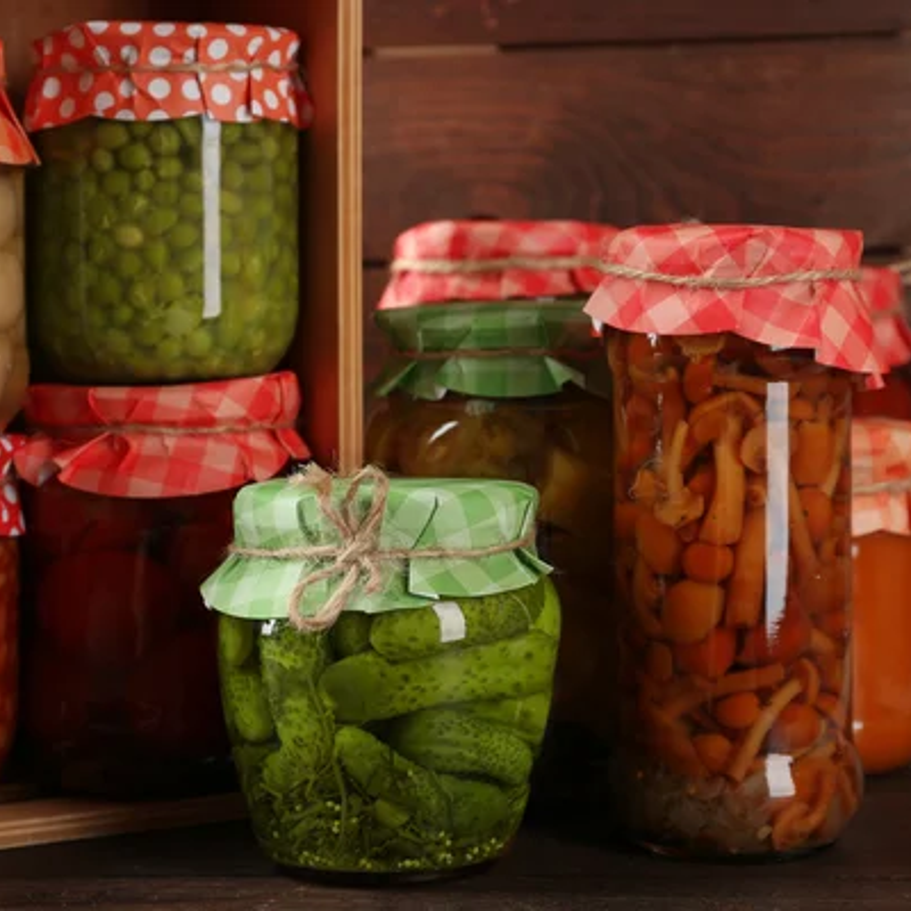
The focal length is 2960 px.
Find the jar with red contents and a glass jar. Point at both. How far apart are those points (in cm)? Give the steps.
Jar with red contents: at (135, 575), depth ≈ 91.9 cm
Glass jar: at (734, 536), depth ≈ 85.5 cm
Gap across the image ≈ 17.7 cm
Depth gap = 91.9 - 85.5 = 6.4 cm
Straight-line distance = √(gap across the image² + depth gap²) = √(17.7² + 6.4²) = 18.8 cm
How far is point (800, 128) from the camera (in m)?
1.12
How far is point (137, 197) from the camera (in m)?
0.91
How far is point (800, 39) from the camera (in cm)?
111.7
